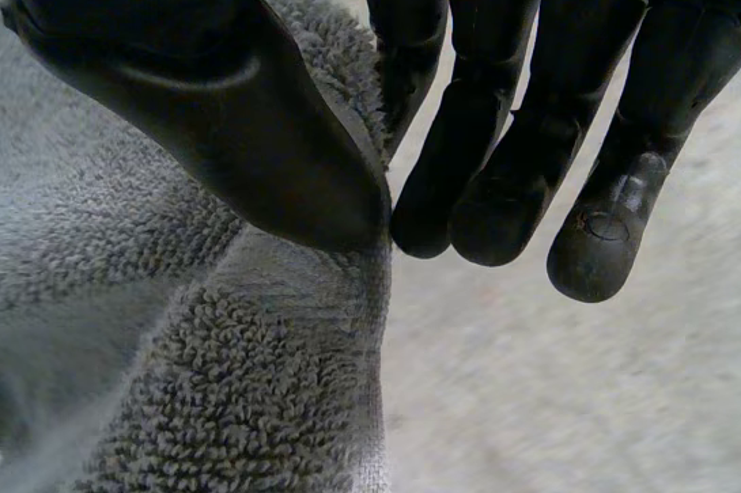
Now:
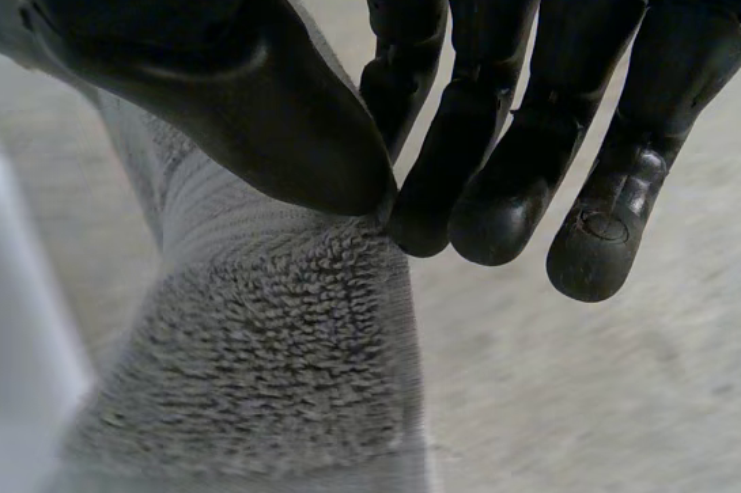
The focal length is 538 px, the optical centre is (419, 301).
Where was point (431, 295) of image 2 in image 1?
[536, 236]
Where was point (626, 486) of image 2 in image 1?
[738, 375]
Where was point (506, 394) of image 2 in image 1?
[615, 310]
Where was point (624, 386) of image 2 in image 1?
[726, 286]
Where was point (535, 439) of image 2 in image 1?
[646, 344]
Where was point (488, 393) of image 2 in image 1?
[599, 311]
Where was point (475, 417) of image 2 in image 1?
[590, 333]
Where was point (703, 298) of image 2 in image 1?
out of view
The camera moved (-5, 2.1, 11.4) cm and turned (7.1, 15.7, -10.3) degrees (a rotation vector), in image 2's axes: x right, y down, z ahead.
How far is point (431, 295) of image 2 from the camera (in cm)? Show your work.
In image 1: (536, 236)
Lens distortion: small
Without the rotation = (536, 236) rotated by (-7.1, -15.7, 10.3) degrees = (391, 312)
Shift in x = 391 - 431 = -40 px
Pixels from centre = 391 - 419 = -28 px
Depth = (focal length × move right - pixels from centre × move ahead) / shift = (538 × (-5) - (-28) × 11.4) / (-40) = (-2690 - (-319.2)) / (-40) = -2370.8 / (-40) = 59.3 cm
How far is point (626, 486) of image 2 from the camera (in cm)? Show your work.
In image 1: (738, 375)
Lens distortion: small
Without the rotation = (738, 375) rotated by (-7.1, -15.7, 10.3) degrees = (548, 472)
Shift in x = 548 - 626 = -78 px
Pixels from centre = 548 - 419 = 129 px
Depth = (focal length × move right - pixels from centre × move ahead) / shift = (538 × (-5) - 129 × 11.4) / (-78) = (-2690 - 1470.6) / (-78) = -4160.6 / (-78) = 53.3 cm
